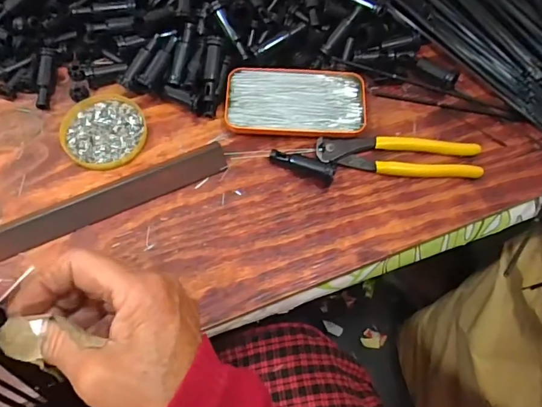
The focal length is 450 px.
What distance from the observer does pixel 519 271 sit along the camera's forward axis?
2.149 feet

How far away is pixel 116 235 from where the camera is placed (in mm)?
424

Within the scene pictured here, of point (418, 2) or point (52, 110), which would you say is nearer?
point (52, 110)

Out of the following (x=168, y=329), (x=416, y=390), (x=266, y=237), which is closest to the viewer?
(x=168, y=329)

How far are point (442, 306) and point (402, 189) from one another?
21.36 inches

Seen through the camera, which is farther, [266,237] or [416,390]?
[416,390]

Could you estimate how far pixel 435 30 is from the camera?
1.702 ft

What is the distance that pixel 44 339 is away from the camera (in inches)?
9.36

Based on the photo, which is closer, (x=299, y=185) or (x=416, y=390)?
(x=299, y=185)

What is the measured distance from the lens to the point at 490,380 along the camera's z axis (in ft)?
2.383

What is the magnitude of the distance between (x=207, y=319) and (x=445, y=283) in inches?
32.64

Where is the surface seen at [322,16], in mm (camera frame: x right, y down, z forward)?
(56, -205, 493)

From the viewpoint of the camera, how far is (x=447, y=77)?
0.483 m

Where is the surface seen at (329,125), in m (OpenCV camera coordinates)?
(0.061, -0.080, 0.463)

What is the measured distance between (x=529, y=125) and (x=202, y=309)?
1.296ft

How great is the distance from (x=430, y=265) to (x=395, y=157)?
0.686m

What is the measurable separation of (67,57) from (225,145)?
211mm

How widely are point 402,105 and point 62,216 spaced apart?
371mm

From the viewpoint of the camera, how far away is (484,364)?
0.732 metres

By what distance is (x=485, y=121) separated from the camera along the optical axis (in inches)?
19.22

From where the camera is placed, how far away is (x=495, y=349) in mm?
719

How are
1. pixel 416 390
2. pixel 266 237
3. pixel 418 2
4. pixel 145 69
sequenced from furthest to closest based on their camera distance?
pixel 416 390 → pixel 418 2 → pixel 145 69 → pixel 266 237

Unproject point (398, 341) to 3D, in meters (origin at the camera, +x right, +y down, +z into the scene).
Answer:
(0.317, 0.342, 1.117)
